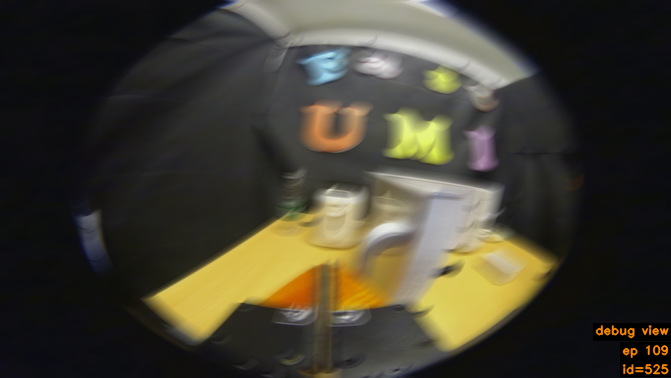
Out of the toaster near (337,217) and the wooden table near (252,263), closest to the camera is the wooden table.
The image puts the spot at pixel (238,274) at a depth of 256 millimetres.
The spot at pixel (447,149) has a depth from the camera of 762 millimetres.
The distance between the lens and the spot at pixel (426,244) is 120 millimetres.
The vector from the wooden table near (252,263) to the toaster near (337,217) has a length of 248 millimetres.
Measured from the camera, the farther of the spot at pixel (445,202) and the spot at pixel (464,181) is the spot at pixel (464,181).
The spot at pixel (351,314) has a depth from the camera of 63 millimetres.
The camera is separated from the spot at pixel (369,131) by 799 millimetres.
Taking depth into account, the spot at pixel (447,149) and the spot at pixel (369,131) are 466 millimetres apart.
